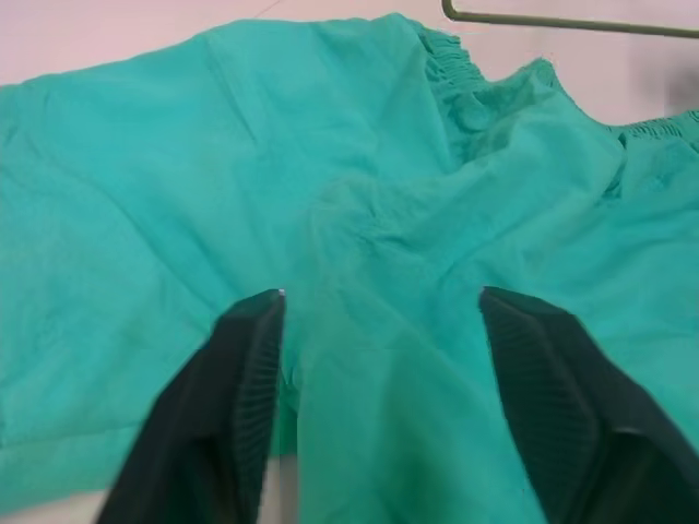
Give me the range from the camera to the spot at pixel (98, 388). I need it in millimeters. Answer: 154 millimeters
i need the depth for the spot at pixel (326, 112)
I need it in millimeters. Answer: 248 millimeters
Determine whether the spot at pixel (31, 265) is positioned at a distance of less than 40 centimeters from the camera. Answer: yes
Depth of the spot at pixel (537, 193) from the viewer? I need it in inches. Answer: 7.4 inches
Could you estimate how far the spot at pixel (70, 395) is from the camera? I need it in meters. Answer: 0.151 meters
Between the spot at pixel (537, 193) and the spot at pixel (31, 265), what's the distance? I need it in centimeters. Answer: 21.9 centimeters
